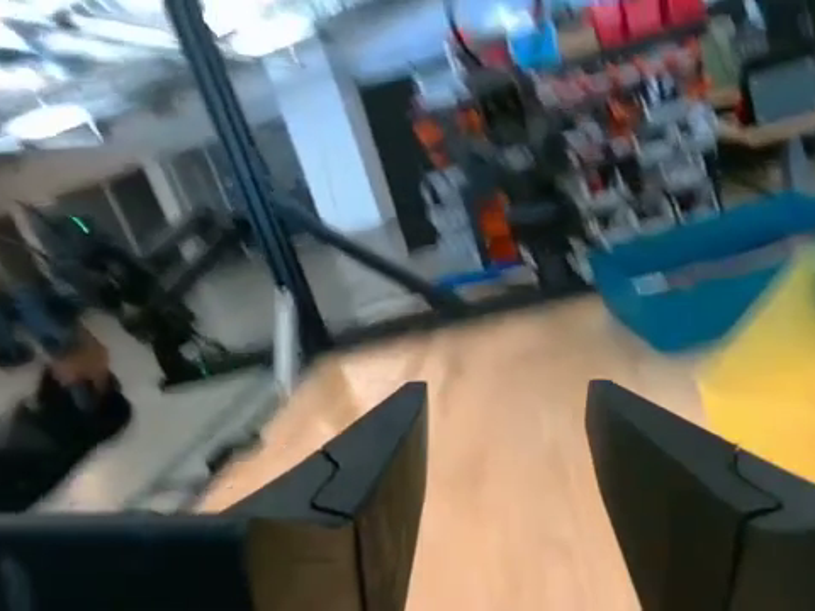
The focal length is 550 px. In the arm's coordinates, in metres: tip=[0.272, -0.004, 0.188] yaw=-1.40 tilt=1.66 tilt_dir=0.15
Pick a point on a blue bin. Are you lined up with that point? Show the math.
Blue bin: at (725, 285)
Going straight down, the gripper lands: below the picture
Gap right in the picture ≈ 0.203 m
Gap up in the picture ≈ 0.373 m
Picture right, in the arm's axes = (cos(yaw), sin(yaw)) = (cos(-1.40), sin(-1.40)) = (0.170, -0.985)
Picture up, in the arm's axes = (-sin(yaw), cos(yaw)) = (0.985, 0.170)
Move = gap right × picture right + gap up × picture up = 0.203 × (0.170, -0.985) + 0.373 × (0.985, 0.170) = (0.402, -0.137) m
Goal = tip + move = (0.272, -0.004) + (0.402, -0.137) = (0.674, -0.141) m
Distance to move = √(0.402² + (-0.137)²) = 0.425 m
Lined up (within 0.02 m)? 0.425 ≥ 0.02, so no
